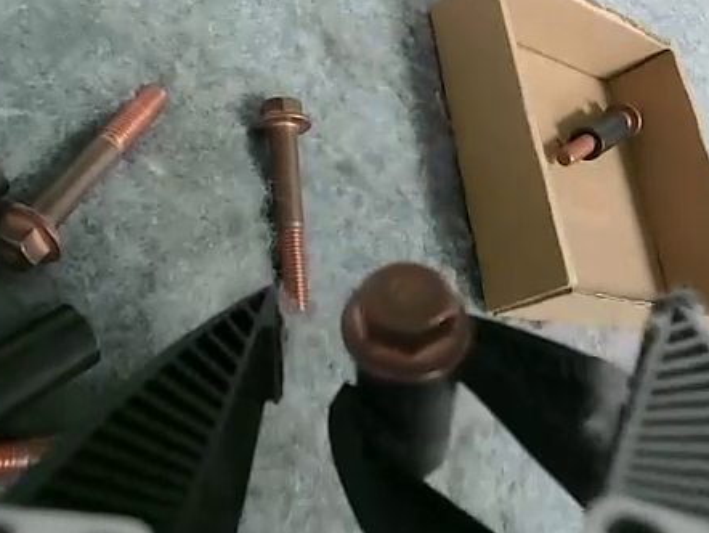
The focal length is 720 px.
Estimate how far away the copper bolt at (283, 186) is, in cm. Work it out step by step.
Physical size ≈ 6.3 cm
Opposite edges: (282, 287), (285, 98)
Apparent size = √((285 - 282)² + (287 - 98)²) = 189 px
Distance from the camera = focal length · physical size / apparent size = 720 · 6.3 / 189 = 24.0 cm
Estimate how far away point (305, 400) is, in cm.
22.2
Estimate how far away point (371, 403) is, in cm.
11.9
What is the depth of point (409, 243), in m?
0.273
